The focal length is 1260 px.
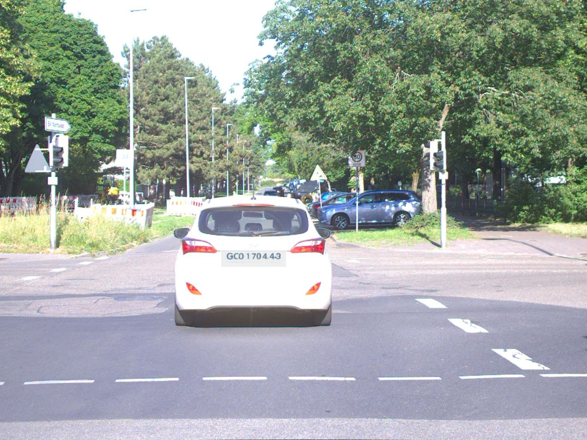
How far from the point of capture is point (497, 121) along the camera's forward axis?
143 ft

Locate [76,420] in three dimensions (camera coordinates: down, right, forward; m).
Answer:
(1.36, -1.49, 8.63)

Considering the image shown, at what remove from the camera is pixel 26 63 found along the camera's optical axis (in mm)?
67786

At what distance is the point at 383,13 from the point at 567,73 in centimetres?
806

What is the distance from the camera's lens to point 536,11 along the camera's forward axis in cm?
4043

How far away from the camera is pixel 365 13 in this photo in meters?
39.4

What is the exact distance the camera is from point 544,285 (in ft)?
68.9

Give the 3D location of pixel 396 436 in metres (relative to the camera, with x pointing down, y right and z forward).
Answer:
(1.36, 0.65, 7.96)

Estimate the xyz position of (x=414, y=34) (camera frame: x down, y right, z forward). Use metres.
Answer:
(-6.22, 4.06, 42.31)

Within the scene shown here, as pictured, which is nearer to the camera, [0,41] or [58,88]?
[0,41]

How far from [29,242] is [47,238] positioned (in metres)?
0.74

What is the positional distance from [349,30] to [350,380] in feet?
103

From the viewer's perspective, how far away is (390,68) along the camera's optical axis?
37930 millimetres

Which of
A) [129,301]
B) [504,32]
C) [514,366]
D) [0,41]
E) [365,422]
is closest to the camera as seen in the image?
[365,422]

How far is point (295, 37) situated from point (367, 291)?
2272 cm

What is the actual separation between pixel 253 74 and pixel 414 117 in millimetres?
7333

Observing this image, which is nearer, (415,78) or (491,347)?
(491,347)

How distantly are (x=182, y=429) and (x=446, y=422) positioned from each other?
1828mm

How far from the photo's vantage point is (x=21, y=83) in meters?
67.1

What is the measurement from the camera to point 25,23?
7108 cm

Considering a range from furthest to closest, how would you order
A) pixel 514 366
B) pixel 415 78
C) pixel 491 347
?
pixel 415 78 > pixel 491 347 > pixel 514 366

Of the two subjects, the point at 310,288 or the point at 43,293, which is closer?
the point at 310,288

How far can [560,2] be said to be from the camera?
39883 millimetres
